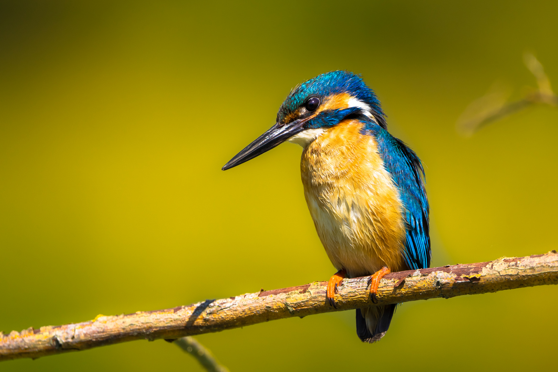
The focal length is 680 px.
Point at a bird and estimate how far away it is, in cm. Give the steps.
Pixel: (353, 186)
Endpoints: (316, 77), (387, 329)
Size in the image = √((387 - 316)² + (329 - 77)²) = 262 px
Actual size ≈ 11.5 cm
Depth = focal length × actual size / size in the image = 680 × 11.5 / 262 = 29.8 cm
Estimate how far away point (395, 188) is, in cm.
28.9
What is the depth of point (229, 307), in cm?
26.3
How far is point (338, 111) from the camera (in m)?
0.31
